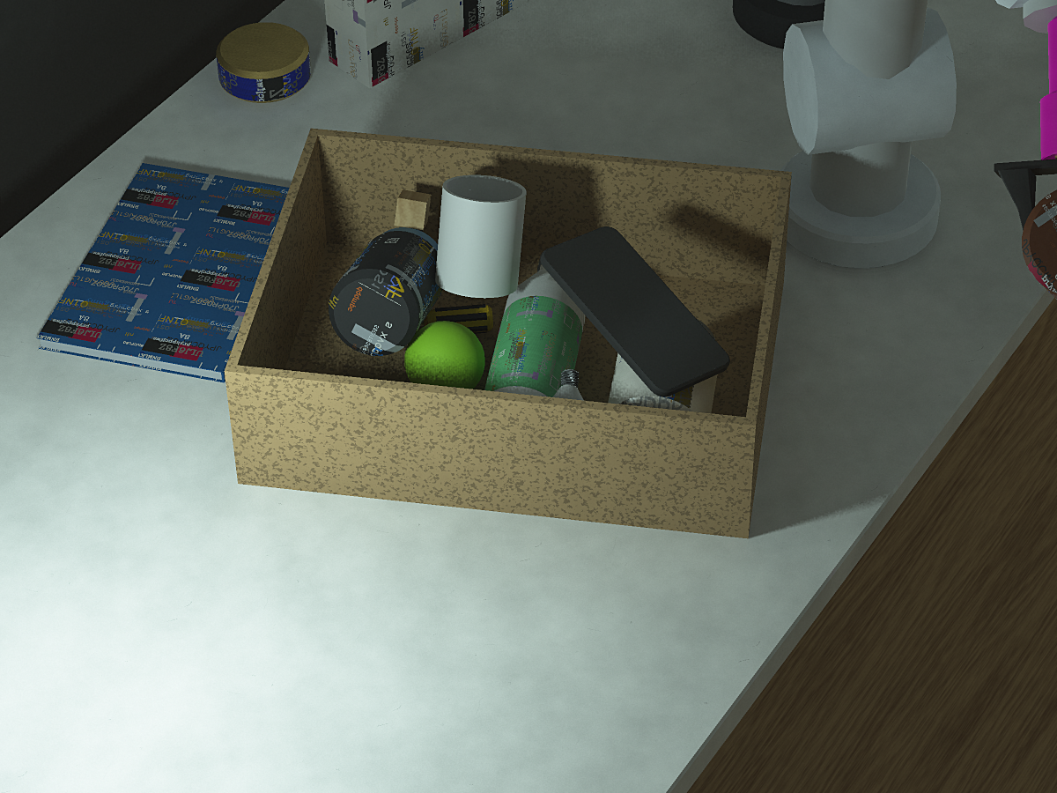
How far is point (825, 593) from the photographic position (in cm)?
202.9

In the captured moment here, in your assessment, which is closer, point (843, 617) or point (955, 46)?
point (955, 46)

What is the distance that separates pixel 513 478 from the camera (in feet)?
6.72

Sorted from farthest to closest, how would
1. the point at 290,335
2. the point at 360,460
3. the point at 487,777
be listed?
the point at 290,335 > the point at 360,460 > the point at 487,777

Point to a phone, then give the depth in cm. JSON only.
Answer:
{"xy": [635, 311], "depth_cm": 208.7}

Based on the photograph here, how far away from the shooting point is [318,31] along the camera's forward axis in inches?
99.96

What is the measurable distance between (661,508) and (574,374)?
0.410ft

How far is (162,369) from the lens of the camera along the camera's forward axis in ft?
7.21

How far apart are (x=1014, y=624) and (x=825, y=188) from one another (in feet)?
3.45

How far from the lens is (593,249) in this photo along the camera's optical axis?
2.12 meters

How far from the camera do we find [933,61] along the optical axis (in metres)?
2.18

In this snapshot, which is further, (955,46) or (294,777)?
(955,46)

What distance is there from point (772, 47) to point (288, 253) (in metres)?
0.59

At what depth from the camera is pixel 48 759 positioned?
74.98 inches

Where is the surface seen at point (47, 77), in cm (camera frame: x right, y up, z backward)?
(-44.8, 29.7, -250.5)

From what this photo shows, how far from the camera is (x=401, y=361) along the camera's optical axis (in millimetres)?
2199

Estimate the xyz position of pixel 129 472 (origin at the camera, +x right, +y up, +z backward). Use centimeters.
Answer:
(-31.4, -6.0, -211.3)

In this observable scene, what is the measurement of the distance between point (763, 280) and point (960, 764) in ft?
3.15

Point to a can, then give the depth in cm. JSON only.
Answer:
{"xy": [263, 62], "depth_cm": 244.5}
